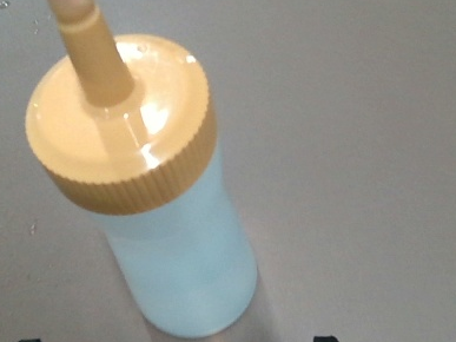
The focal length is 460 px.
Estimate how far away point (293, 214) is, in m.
0.270
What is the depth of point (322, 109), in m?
0.306
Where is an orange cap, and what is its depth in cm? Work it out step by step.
Pixel: (121, 131)
Edge pixels: (40, 82), (210, 97)
Apparent span = sqrt((210 - 40)^2 + (97 - 82)^2) = 171 px
Physical span ≈ 5.0 cm
Distance from the camera = focal length * physical span / apparent span = 460 * 5.0 / 171 = 13.5 cm
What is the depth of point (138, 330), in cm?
24.6
